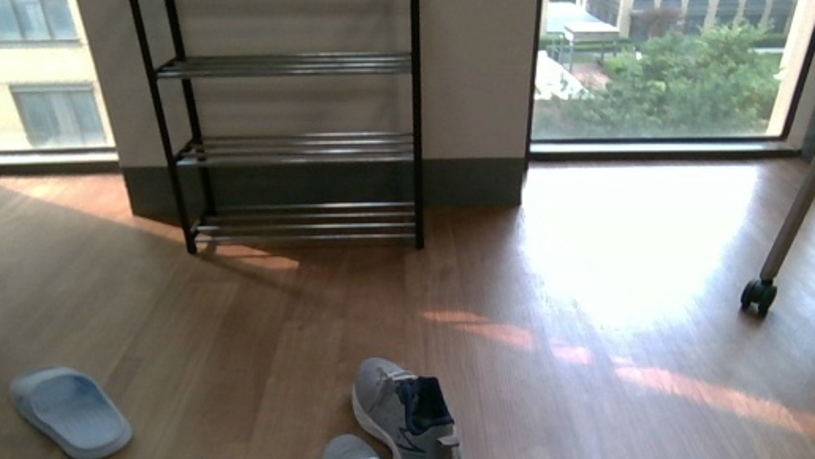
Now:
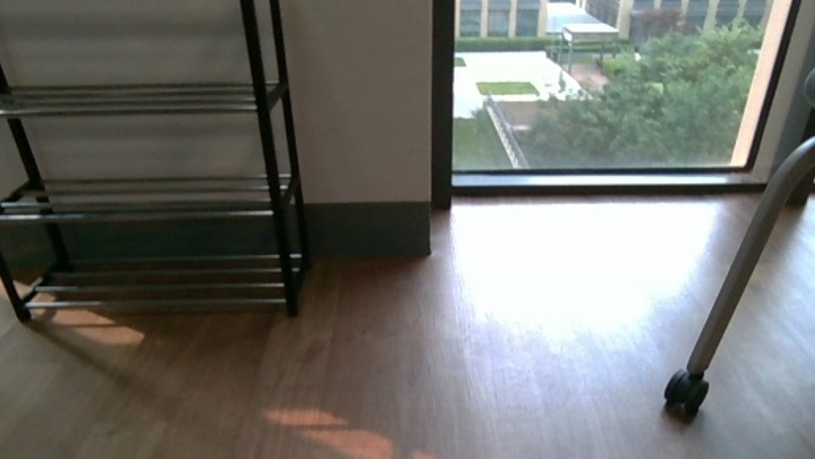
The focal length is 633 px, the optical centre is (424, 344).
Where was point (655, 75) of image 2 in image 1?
[657, 73]
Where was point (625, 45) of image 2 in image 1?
[626, 44]
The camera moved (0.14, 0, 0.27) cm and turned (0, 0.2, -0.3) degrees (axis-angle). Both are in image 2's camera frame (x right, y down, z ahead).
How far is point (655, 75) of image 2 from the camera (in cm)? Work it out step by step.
In image 1: (657, 73)
Lens distortion: small
Corrected for the turn = (657, 73) rotated by (0, -0.2, 0.3) degrees = (656, 75)
Parallax in x = 656 - 655 = 1 px, too small to triangulate
Estimated depth ≈ 155.7 cm
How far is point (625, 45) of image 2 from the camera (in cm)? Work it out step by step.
In image 1: (626, 44)
Lens distortion: small
Corrected for the turn = (626, 44) rotated by (0, -0.2, 0.3) degrees = (625, 45)
Parallax in x = 625 - 625 = 0 px, too small to triangulate
Estimated depth ≈ 151.9 cm
